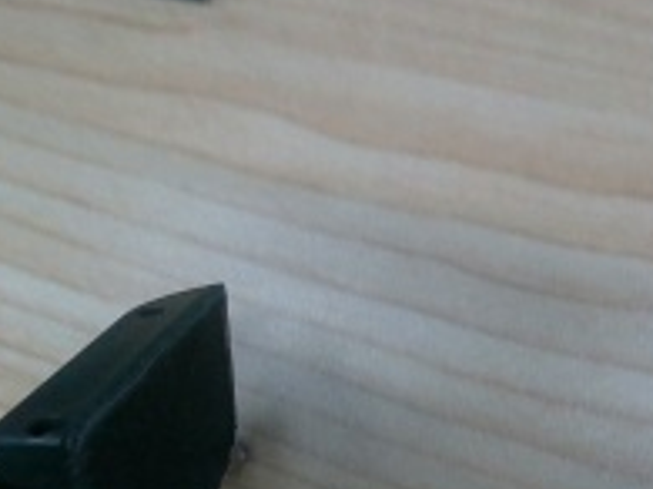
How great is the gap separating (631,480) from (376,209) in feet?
0.194

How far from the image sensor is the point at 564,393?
102 mm

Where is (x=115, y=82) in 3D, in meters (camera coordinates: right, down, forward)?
(-0.038, -0.030, 0.147)

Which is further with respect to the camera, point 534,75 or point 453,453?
point 534,75

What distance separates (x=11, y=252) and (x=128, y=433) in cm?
6.8

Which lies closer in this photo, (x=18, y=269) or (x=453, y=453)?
(x=453, y=453)

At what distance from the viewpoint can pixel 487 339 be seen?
108 mm

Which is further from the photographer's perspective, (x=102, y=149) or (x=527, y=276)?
(x=102, y=149)

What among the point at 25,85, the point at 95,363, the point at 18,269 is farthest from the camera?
the point at 25,85

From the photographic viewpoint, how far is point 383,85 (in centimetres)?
13.8

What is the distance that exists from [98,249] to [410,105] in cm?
5.9

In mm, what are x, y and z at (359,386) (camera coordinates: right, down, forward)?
(5, 21, 107)

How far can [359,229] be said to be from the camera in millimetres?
122

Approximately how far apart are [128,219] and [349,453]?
0.183 feet

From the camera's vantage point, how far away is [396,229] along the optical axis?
0.121 m

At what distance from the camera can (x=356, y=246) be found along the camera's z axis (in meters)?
0.120

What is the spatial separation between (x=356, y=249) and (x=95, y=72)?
65mm

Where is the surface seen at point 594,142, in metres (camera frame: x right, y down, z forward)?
(0.048, -0.018, 0.125)

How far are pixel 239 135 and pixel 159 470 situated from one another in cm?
7.3

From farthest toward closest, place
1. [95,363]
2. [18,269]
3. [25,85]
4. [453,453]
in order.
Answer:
[25,85], [18,269], [453,453], [95,363]

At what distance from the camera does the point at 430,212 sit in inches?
4.79

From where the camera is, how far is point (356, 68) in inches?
5.57

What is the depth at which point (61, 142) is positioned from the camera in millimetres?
140
